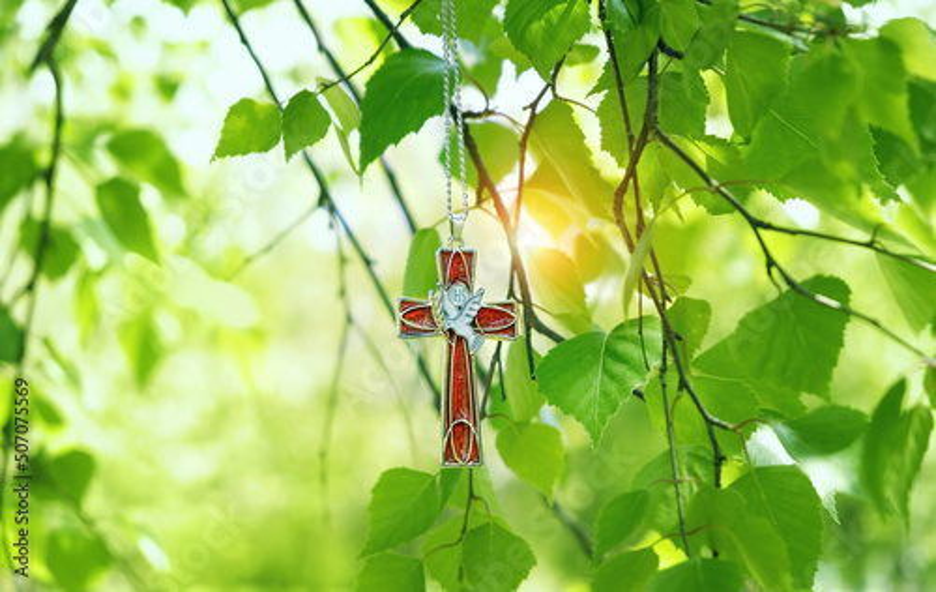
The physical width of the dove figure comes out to 0.6 inches.
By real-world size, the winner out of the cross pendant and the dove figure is the cross pendant.
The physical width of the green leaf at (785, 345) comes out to 1.7 inches.
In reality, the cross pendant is 1.7 inches wide.
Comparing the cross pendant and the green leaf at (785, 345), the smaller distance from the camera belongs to the green leaf.
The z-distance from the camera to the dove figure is 20.6 inches.
